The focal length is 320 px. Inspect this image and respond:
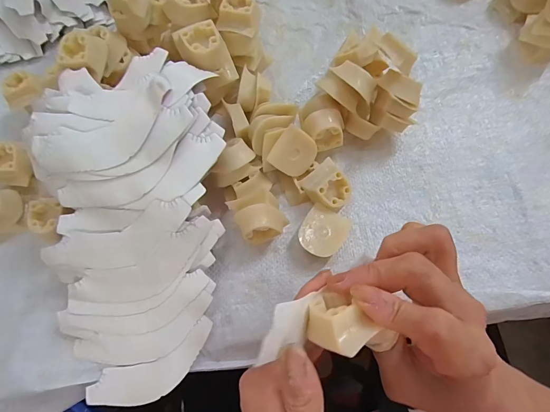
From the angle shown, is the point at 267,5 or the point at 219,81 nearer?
the point at 219,81

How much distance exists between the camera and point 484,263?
29.2cm

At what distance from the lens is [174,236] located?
0.254 metres

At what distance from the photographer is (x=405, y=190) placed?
12.57 inches

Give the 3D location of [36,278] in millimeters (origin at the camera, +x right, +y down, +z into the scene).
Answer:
(-223, 68, 303)

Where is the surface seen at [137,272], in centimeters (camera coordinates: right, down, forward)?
(-11.2, 5.4, 26.5)

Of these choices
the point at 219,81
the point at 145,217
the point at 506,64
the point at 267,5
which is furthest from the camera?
the point at 267,5

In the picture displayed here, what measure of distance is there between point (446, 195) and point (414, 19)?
0.212m

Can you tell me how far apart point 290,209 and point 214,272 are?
93mm

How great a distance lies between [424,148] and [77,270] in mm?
339

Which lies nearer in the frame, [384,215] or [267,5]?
[384,215]

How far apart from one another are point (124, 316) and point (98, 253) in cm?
5.8

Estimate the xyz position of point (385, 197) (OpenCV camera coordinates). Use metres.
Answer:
(0.108, -0.008, 0.318)

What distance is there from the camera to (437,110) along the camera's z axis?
0.343 m

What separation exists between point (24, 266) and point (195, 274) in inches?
6.77

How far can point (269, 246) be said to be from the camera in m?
0.304

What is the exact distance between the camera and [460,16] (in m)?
0.374

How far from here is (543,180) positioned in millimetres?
315

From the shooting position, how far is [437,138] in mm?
333

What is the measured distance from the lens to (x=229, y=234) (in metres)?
0.307

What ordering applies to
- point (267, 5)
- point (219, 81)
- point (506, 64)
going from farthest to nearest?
1. point (267, 5)
2. point (506, 64)
3. point (219, 81)

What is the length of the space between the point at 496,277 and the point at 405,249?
0.171m
